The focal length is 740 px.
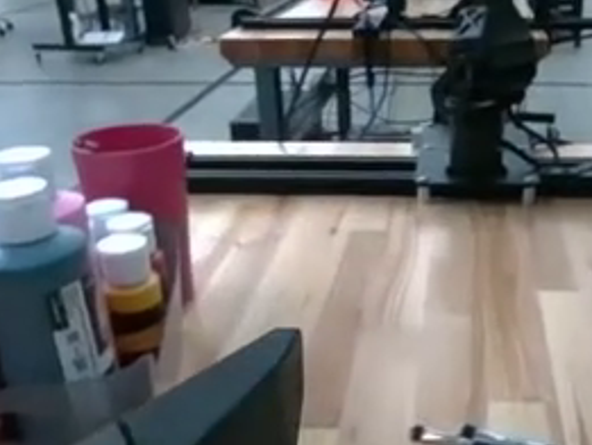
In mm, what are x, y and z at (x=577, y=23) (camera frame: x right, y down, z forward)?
(699, -496, 1756)

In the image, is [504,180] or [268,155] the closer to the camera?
[504,180]

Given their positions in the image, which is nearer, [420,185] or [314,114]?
[420,185]

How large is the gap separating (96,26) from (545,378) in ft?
19.441

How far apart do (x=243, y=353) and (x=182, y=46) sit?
6.094 m

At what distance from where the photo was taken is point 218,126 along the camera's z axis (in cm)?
412.1

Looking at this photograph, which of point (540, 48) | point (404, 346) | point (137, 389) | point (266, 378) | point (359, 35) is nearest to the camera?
point (266, 378)

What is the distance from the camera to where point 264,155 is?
875 mm

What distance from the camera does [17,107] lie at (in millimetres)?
4839

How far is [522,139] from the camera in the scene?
0.771 meters

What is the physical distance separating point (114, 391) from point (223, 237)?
1.153ft

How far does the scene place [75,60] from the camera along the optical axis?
18.957 feet

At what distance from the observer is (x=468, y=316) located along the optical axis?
1.755 feet

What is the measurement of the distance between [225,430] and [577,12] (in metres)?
2.126

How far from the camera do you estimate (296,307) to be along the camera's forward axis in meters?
0.575

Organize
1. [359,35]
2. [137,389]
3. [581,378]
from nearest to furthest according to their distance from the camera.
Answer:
[137,389]
[581,378]
[359,35]

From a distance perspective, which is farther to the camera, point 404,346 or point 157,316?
point 404,346

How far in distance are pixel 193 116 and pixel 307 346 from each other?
393.2cm

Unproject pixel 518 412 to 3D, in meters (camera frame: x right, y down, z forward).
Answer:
(0.135, 0.115, 0.426)

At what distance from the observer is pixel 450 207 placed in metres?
0.733

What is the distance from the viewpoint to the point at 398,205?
750 mm

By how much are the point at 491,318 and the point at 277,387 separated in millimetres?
462

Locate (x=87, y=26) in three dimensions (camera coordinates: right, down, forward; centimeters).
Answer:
(-153.7, -147.8, 597.2)
